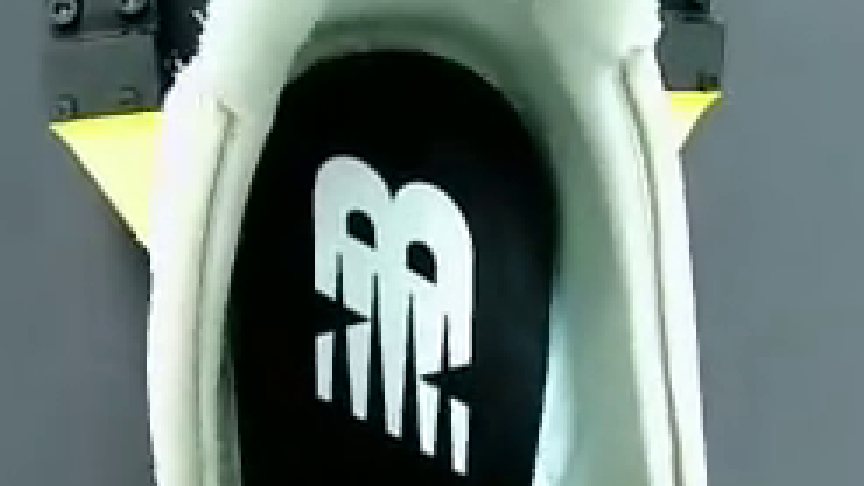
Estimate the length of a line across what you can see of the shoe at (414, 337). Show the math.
Real size ~ 7.4 cm
Endpoints: (147, 354), (695, 321)
Apparent size = sqrt((695 - 147)**2 + (354 - 321)**2) = 549 px
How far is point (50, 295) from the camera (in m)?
0.168
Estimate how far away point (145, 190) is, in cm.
12.1
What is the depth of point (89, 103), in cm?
11.1
